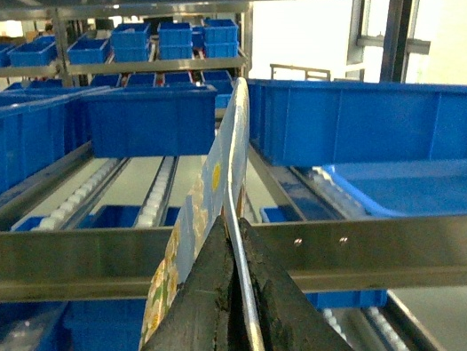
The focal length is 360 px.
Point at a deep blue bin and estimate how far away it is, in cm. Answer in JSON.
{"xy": [137, 122], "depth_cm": 86.4}
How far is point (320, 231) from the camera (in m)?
0.449
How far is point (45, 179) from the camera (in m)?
0.679
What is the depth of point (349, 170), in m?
0.642
